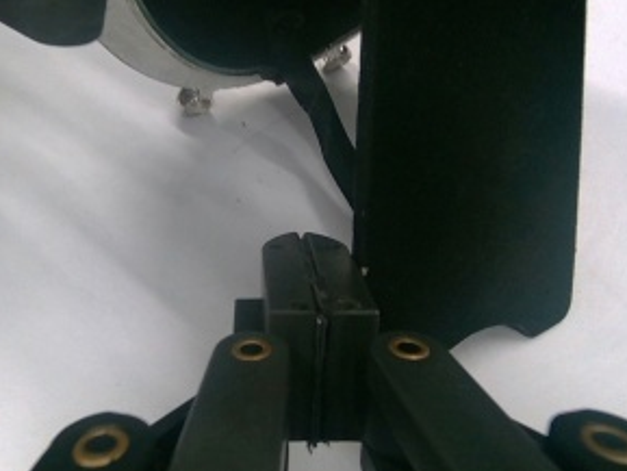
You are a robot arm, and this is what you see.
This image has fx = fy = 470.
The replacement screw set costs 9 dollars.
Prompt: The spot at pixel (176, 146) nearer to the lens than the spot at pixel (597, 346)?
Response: no

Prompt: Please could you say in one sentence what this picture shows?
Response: It shows a closed dark gripper in front of a flat black panel and part of a round, metal-rimmed object on a pale surface.

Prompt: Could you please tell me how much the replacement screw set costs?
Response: The replacement screw set costs 9 dollars.

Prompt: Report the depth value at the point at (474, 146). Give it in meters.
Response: 0.11

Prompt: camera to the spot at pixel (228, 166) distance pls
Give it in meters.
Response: 0.15

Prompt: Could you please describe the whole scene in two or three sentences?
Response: A dark gripper with its jaws closed reaches in from the bottom of the view over a pale surface. A large flat black panel stands out on the right, and part of a round, metal-rimmed object with small silver screws is visible at the top. A dark strip runs from the round object towards the panel, and part of another dark piece shows in the top left corner.

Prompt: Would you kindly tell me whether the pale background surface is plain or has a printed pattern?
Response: It looks plain, with only soft shadows and a few tiny specks on it.

